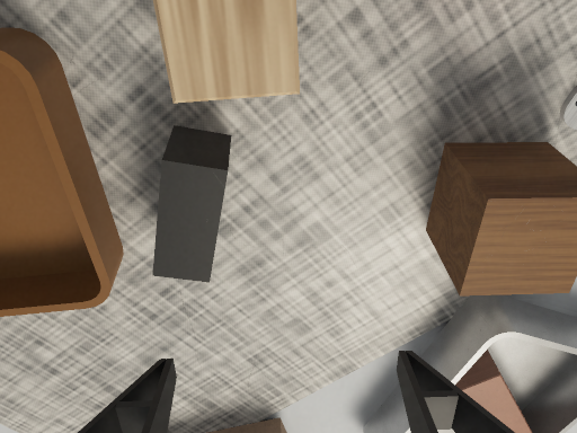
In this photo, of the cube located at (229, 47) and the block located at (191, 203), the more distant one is the block.
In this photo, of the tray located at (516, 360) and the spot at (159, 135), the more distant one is the tray located at (516, 360).
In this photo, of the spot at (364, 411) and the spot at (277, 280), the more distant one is the spot at (364, 411).
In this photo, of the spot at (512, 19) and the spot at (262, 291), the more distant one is the spot at (262, 291).
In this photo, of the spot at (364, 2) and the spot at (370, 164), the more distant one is the spot at (370, 164).
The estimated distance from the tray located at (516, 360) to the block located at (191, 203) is 25.3 centimetres.
